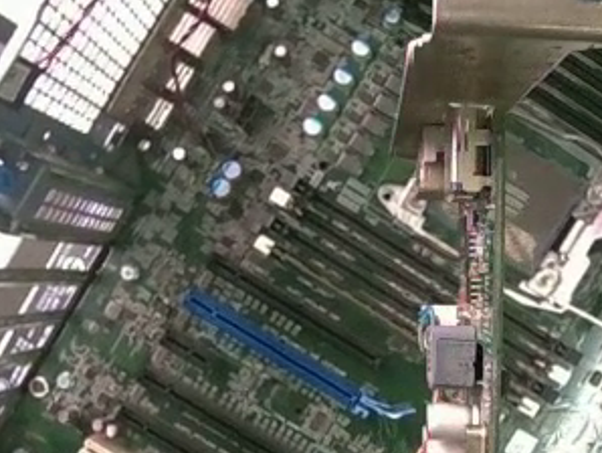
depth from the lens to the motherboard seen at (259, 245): 35.0 centimeters
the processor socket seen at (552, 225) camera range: 36.0 centimeters
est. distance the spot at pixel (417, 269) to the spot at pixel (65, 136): 15.8 centimeters
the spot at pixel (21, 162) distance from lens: 27.0 centimeters
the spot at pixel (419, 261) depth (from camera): 36.5 centimeters
